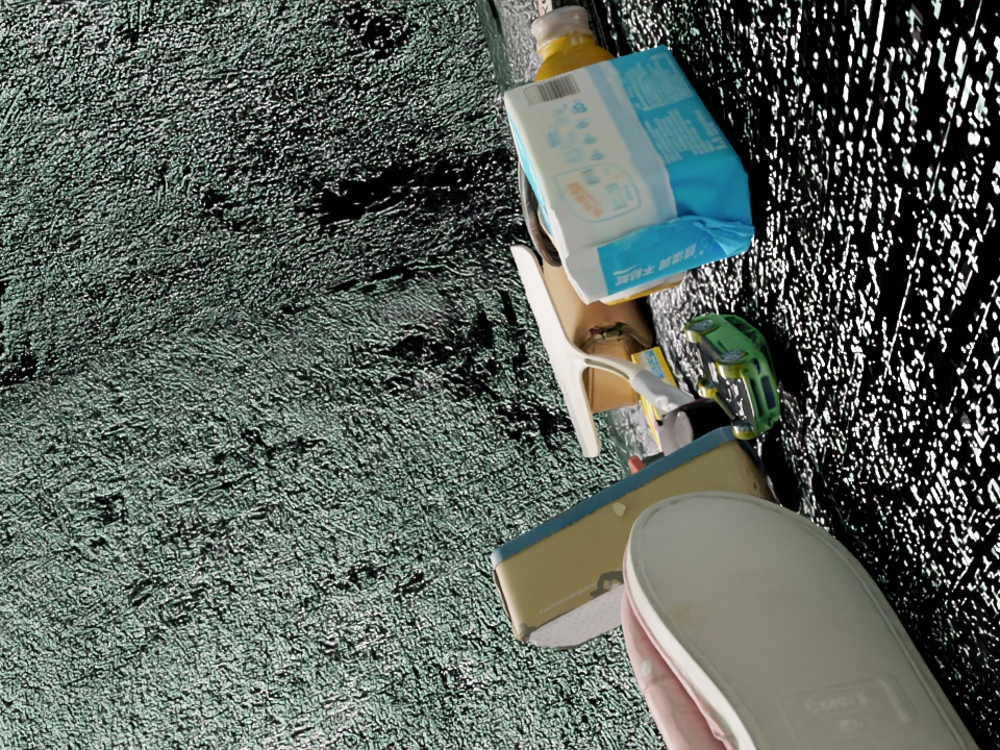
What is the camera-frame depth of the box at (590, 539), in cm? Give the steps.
Opposite edges: (508, 615), (765, 474)
True size parallel to the image plane: about 17.5 cm
Size in the image = sqrt((765 - 508)^2 + (615 - 474)^2) = 293 px
Focal length: about 960 px
Distance = focal length * true size / size in the image = 960 * 17.5 / 293 = 57.3 cm
